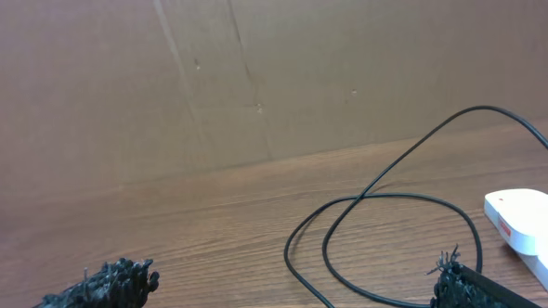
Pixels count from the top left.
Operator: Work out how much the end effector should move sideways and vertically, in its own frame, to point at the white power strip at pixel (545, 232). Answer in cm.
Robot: 21.3 centimeters right; 8.6 centimeters down
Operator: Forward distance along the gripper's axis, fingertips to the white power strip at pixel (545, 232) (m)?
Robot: 0.137 meters
